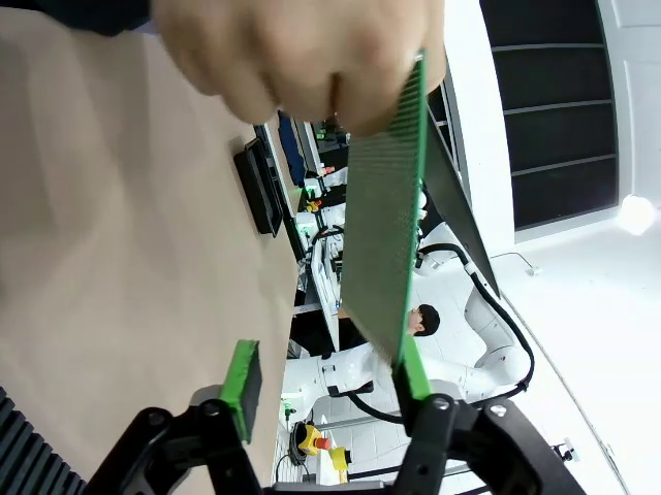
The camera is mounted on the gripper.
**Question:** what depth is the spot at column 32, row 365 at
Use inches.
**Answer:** The camera is 6.2 inches from the spot at column 32, row 365.

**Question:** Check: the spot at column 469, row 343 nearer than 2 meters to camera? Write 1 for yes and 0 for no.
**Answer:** 0

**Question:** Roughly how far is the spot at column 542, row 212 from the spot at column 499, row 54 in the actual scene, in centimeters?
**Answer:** The distance is about 237.0 centimeters.

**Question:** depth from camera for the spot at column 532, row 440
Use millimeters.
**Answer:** Roughly 85 millimeters.

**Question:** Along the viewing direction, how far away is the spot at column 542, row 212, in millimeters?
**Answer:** About 4891 millimeters from the camera.

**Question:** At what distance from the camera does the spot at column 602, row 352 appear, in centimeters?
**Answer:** 278.9 centimeters from the camera.

